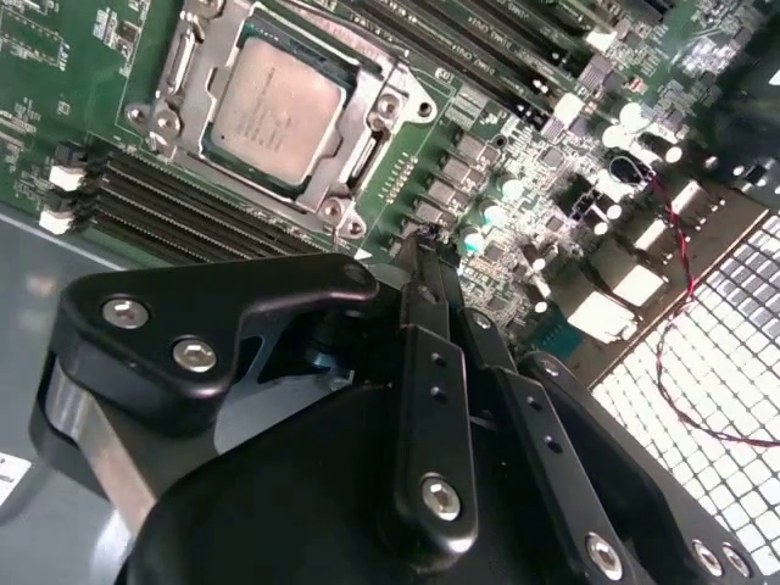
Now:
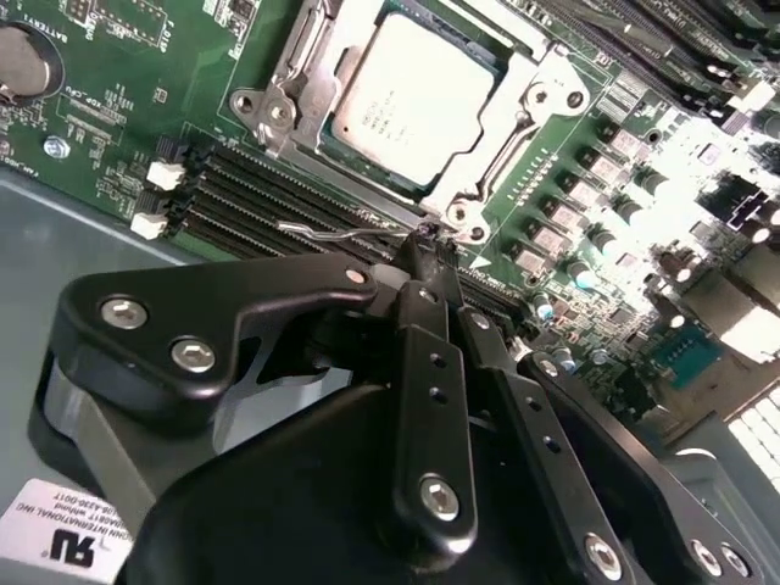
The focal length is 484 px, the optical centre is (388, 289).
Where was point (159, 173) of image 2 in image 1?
[59, 176]
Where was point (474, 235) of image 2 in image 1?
[353, 230]
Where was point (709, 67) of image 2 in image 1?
[535, 82]
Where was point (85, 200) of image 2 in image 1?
[7, 201]
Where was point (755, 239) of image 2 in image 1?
[596, 232]
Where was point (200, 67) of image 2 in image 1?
[96, 84]
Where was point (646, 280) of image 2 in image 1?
[514, 270]
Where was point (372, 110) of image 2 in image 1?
[243, 120]
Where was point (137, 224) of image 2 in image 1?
[45, 221]
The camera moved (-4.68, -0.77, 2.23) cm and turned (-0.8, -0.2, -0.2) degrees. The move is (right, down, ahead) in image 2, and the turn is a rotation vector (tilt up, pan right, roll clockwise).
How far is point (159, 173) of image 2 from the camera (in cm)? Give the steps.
Same point in image 1: (59, 176)
Lens distortion: small
Corrected for the turn = (59, 176) rotated by (0.8, 0.2, 0.2) degrees = (61, 168)
Parallax in x = 61 − 159 = -98 px
Pixels from centre = 61 − 388 = -327 px
Depth = (focal length × move right − pixels from centre × move ahead) ÷ parallax = (484 × (-4.68) − (-327) × 2.23) ÷ (-98) = (-2265.12 − (-729.21)) ÷ (-98) = -1535.91 ÷ (-98) = 15.7 cm
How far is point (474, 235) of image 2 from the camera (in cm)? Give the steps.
Same point in image 1: (353, 230)
Lens distortion: small
Corrected for the turn = (353, 230) rotated by (0.8, 0.2, 0.2) degrees = (355, 223)
Parallax in x = 355 − 474 = -119 px
Pixels from centre = 355 − 388 = -33 px
Depth = (focal length × move right − pixels from centre × move ahead) ÷ parallax = (484 × (-4.68) − (-33) × 2.23) ÷ (-119) = (-2265.12 − (-73.59)) ÷ (-119) = -2191.53 ÷ (-119) = 18.4 cm
